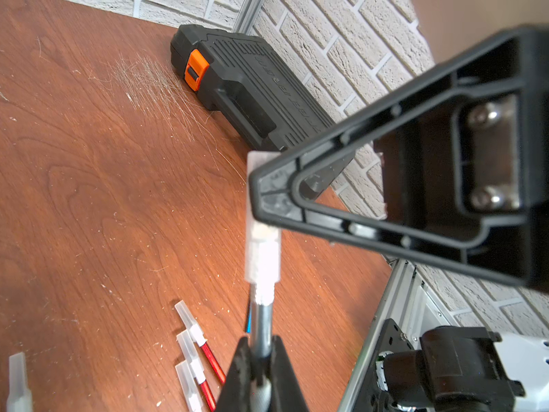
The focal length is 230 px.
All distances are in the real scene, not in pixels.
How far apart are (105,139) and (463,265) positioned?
0.36m

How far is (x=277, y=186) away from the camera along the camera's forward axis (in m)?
0.07

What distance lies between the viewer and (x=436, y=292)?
597mm

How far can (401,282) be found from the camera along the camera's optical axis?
1.771 feet

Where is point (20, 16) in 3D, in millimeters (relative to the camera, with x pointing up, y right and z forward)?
(239, -342, 298)

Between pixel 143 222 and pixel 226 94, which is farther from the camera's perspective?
pixel 226 94

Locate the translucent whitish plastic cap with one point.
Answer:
(262, 257)

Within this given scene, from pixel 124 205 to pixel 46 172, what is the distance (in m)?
0.08

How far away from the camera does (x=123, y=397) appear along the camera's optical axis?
18.1cm

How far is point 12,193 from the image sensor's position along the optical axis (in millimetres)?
202

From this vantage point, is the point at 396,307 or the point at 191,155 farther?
the point at 396,307

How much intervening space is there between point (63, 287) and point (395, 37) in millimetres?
643

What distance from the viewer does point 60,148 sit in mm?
246

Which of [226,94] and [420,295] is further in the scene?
[420,295]

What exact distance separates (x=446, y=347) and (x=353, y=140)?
13.01 inches

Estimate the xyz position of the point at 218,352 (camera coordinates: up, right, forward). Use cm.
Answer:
(-14.7, -6.1, 24.1)

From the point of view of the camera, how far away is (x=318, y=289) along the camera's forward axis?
0.38 meters

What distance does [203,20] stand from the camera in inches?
22.82

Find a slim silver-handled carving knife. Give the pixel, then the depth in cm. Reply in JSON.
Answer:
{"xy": [263, 321], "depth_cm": 7.6}
